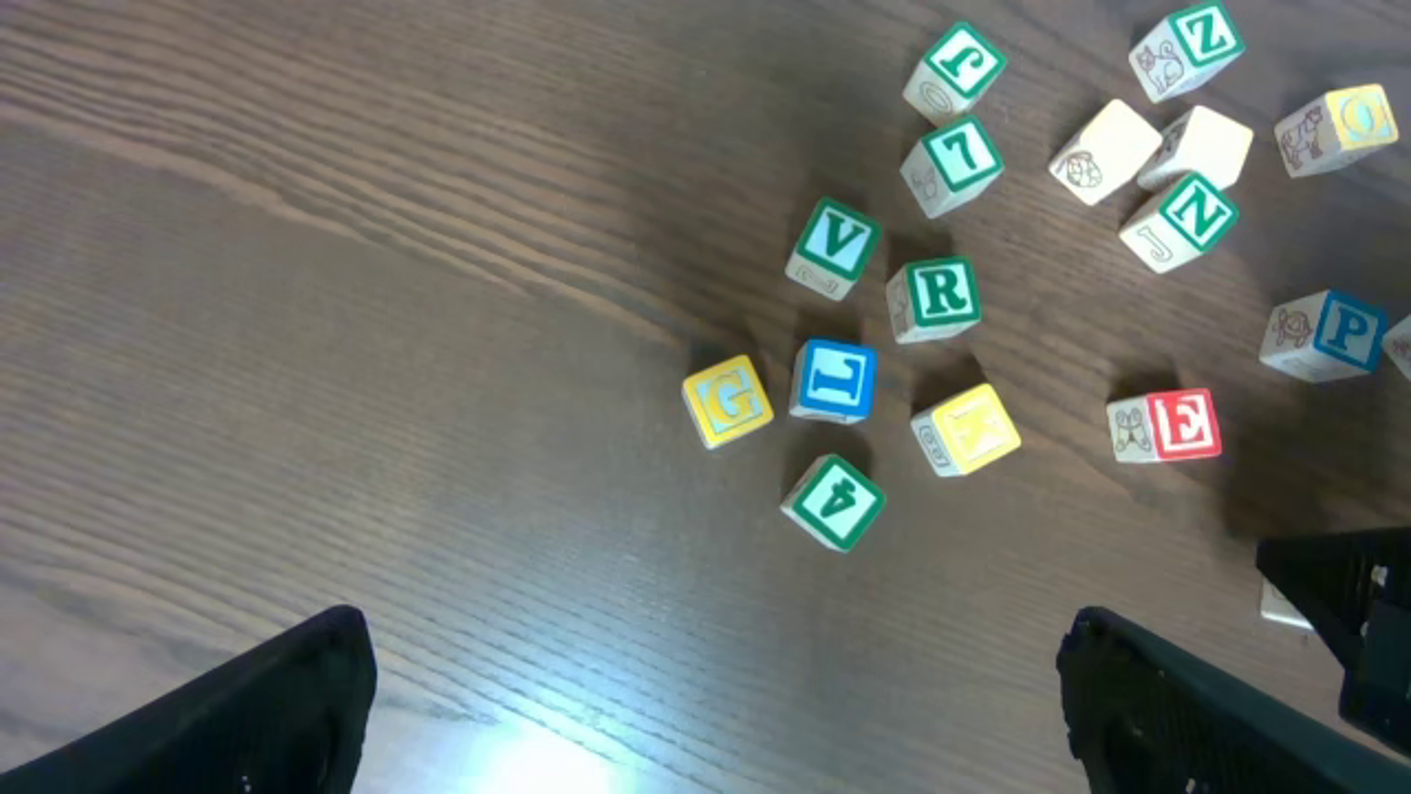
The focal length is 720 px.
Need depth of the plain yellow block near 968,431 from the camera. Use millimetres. 305 mm.
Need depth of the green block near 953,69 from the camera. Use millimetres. 328 mm.
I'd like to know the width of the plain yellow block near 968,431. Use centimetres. Approximately 4.0 cm.
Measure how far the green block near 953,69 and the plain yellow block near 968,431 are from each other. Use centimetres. That's roughly 16.7 cm.
